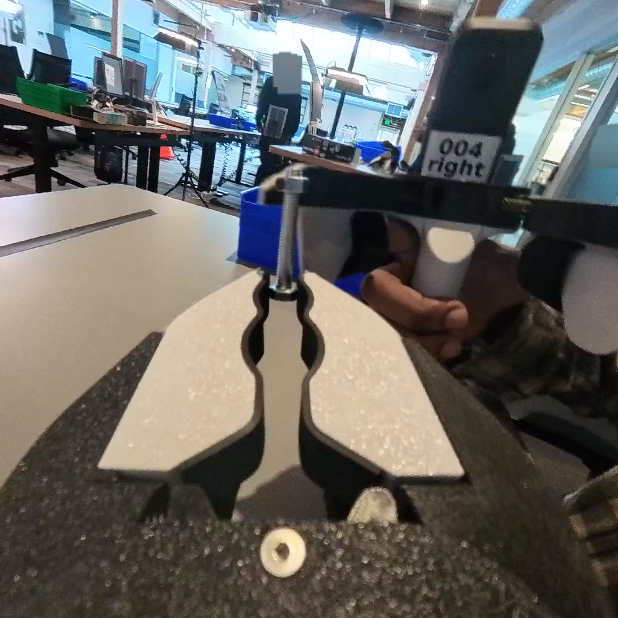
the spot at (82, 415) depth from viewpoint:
70 millimeters.
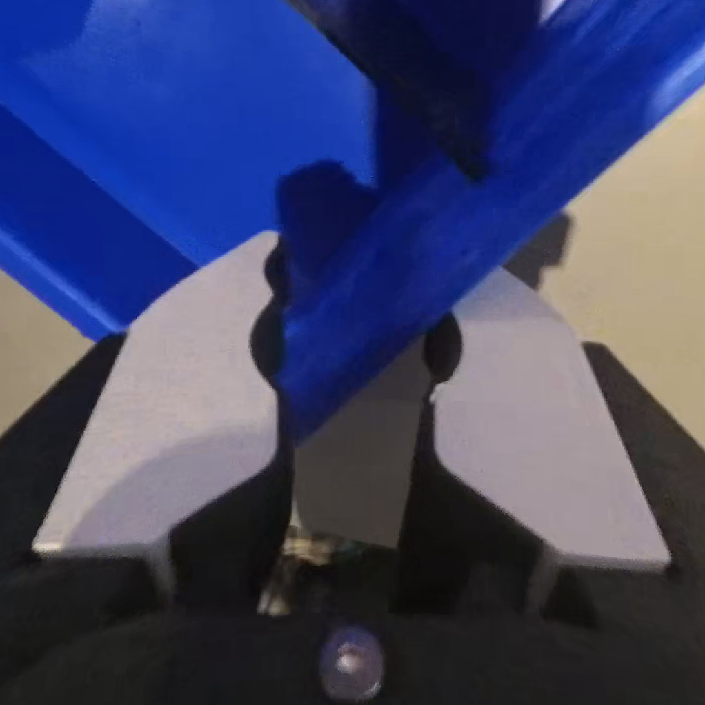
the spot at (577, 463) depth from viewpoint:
75 millimeters.
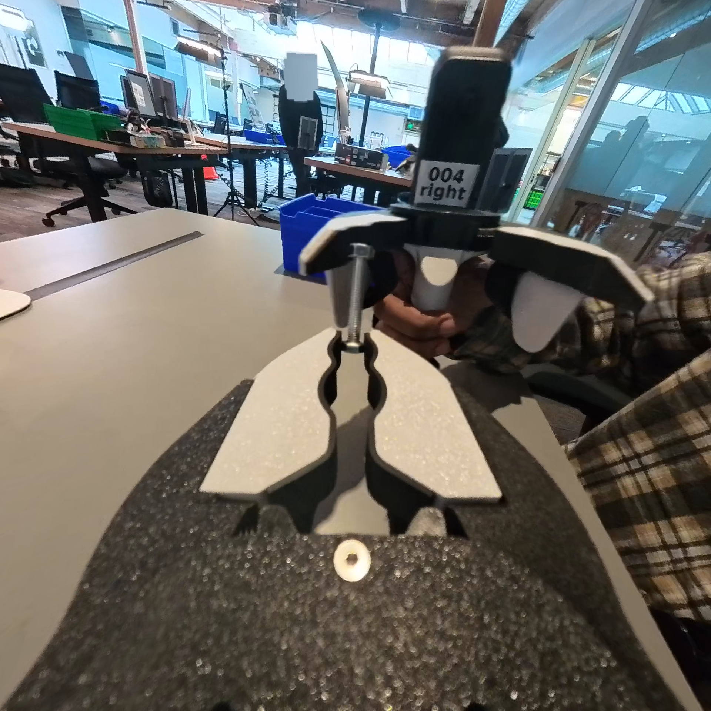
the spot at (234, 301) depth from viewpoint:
411 millimeters.
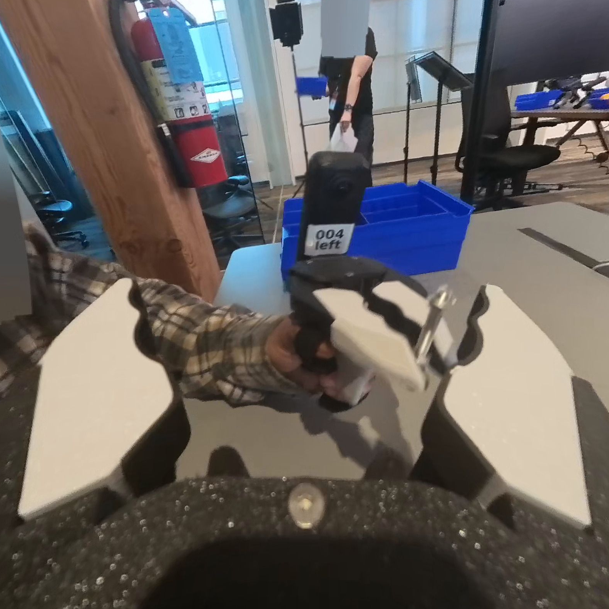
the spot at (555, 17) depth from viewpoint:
2952 millimeters.
